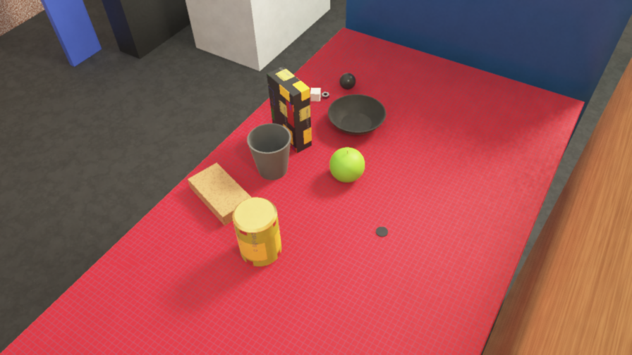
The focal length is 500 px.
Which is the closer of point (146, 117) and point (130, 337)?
point (130, 337)

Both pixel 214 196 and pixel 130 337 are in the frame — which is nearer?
pixel 130 337

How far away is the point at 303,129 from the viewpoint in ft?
3.422

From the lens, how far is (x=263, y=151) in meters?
1.044

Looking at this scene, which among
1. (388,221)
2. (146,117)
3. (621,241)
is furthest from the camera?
(146,117)

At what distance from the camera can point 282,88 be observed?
3.229 ft

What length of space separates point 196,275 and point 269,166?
0.251 meters

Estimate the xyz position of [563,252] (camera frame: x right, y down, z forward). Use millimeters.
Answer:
(366, 111, 744)

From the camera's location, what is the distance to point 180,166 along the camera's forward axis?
233.7 centimetres

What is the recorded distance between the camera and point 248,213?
2.735 ft

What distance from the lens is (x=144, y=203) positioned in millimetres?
2191

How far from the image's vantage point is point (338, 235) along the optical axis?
3.065ft

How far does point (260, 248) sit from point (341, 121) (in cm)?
41.0

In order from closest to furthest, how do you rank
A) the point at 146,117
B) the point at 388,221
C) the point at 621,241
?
the point at 621,241
the point at 388,221
the point at 146,117

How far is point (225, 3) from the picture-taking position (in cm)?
260.4

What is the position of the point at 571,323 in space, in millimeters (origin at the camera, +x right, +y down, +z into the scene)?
(233, 133, 459)

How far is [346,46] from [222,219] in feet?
2.097

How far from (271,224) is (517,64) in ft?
2.589

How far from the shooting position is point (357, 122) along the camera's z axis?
1135 mm

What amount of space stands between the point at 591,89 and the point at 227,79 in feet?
6.487

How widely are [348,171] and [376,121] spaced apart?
20.0cm

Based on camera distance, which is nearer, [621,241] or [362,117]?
[621,241]

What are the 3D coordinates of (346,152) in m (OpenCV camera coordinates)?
(0.060, -0.049, 0.987)
